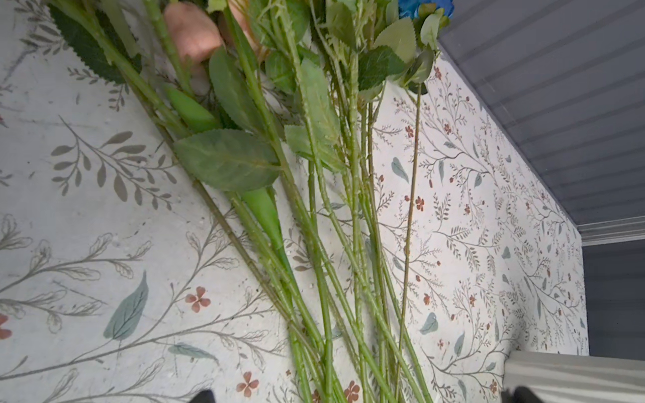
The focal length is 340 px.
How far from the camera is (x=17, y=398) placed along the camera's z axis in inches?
6.58

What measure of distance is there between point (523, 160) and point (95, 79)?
64.3 centimetres

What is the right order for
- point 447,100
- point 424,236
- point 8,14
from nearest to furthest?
point 8,14
point 424,236
point 447,100

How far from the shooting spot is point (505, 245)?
493 millimetres

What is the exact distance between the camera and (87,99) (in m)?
0.21

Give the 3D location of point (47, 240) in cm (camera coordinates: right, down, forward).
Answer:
(-13.5, 1.9, 18.5)

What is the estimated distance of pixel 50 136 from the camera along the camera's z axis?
0.20 m

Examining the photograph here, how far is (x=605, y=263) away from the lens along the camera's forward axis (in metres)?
0.75

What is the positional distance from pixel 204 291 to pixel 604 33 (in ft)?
1.89

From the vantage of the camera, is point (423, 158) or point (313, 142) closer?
point (313, 142)

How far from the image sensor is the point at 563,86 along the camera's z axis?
511 mm

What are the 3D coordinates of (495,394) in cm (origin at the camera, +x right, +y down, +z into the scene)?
(22.1, 23.0, 40.0)

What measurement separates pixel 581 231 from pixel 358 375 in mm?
821

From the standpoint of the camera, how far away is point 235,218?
0.805 feet

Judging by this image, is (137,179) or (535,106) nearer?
(137,179)

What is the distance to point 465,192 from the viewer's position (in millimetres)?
448

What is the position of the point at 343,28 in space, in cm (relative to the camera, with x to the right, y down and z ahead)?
(1.5, -10.9, 23.2)

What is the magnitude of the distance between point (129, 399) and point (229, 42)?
8.20 inches

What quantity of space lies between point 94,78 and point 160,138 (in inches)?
1.69

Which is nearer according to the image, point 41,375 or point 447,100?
point 41,375

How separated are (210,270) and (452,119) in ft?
1.24

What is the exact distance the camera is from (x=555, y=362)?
1.266ft

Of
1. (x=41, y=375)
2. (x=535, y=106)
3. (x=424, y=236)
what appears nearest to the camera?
(x=41, y=375)
